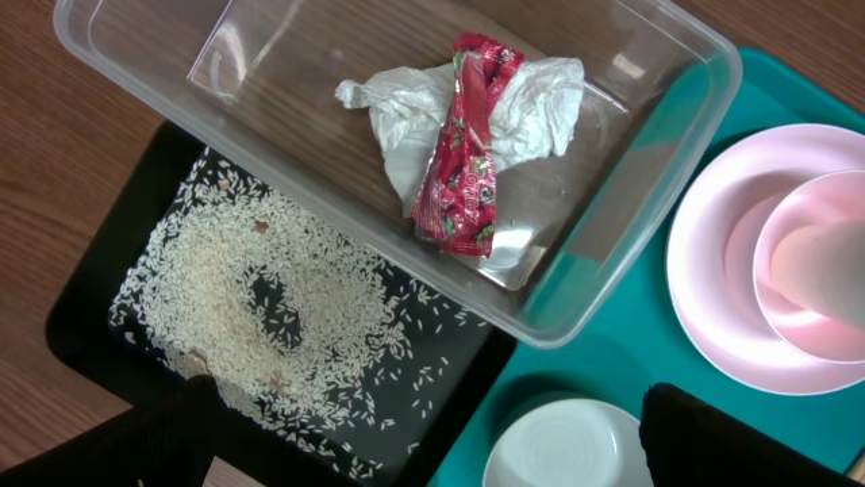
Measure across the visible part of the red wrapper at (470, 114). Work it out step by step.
Real size: about 13.4 cm
Edge pixels: (448, 252), (483, 35)
Apparent size = sqrt((483 - 448)^2 + (252 - 35)^2) = 220 px
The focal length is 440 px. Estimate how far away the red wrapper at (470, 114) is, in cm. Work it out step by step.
Distance = focal length * real size / apparent size = 440 * 13.4 / 220 = 26.8 cm
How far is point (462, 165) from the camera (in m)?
0.261
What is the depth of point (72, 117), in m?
0.316
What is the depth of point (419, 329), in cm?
32.2
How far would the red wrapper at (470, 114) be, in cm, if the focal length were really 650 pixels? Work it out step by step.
Distance = focal length * real size / apparent size = 650 * 13.4 / 220 = 39.6 cm
